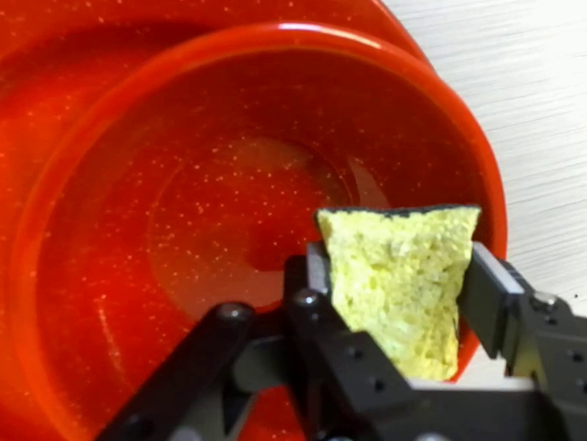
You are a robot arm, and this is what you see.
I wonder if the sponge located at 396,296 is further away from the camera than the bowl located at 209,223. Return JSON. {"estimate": false}
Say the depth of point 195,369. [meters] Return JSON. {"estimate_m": 0.100}
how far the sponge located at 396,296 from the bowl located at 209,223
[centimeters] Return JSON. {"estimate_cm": 8.4}
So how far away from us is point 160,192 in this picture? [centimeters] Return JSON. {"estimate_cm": 18.8}
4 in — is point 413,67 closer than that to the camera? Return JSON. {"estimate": false}
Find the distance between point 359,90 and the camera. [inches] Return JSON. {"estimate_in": 6.4}
